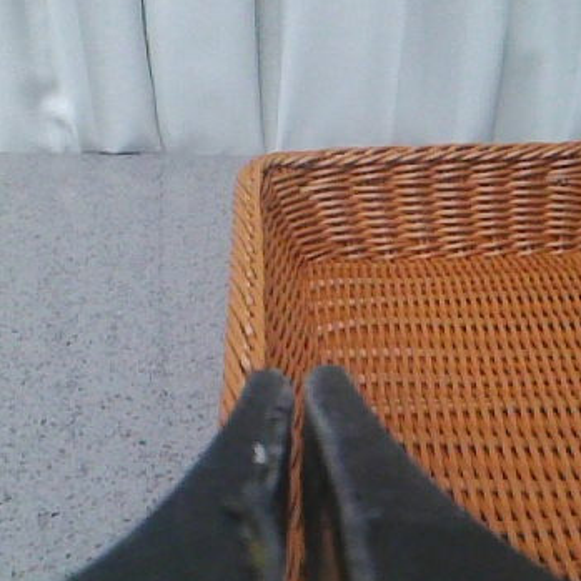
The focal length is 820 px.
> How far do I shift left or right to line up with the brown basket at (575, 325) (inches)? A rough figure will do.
Right 6 inches.
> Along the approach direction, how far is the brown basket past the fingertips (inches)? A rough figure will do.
Roughly 10 inches.
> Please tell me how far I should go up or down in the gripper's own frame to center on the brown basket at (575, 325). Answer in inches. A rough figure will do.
Down 4 inches.
